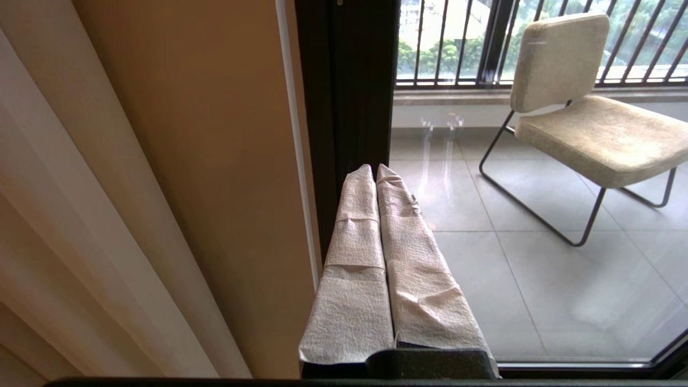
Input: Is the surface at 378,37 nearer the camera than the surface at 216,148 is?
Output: Nope
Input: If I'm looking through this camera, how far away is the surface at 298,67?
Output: The depth is 43.4 cm.
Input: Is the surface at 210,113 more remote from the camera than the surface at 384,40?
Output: Nope
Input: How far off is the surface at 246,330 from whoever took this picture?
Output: About 59.7 cm from the camera.
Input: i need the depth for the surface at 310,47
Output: 42.4 cm from the camera.
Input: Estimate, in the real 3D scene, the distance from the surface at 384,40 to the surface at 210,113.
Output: Somewhere around 24.1 cm.
